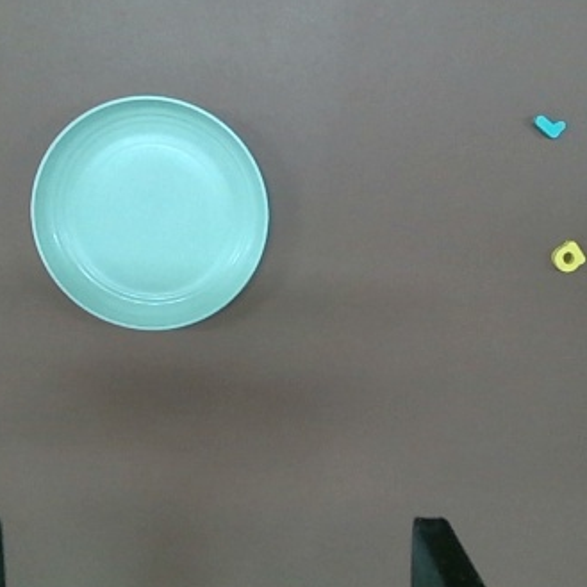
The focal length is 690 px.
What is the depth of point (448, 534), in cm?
13.8
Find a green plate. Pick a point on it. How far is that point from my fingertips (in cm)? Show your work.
Where the fingertips would meet: pixel (210, 533), depth ≈ 16.4 cm
Green plate: pixel (150, 214), depth ≈ 60.1 cm
Forward = object depth − fingertip depth = 60.1 − 16.4 = 43.7 cm
Right of the fingertips ≈ -7.9 cm
Down from the fingertips ≈ -11.2 cm
Distance = √(forward² + right² + down²) = √(43.7² + (-7.9)² + (-11.2)²) = 45.8 cm
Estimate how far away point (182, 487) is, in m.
0.663
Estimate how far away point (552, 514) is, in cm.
68.6
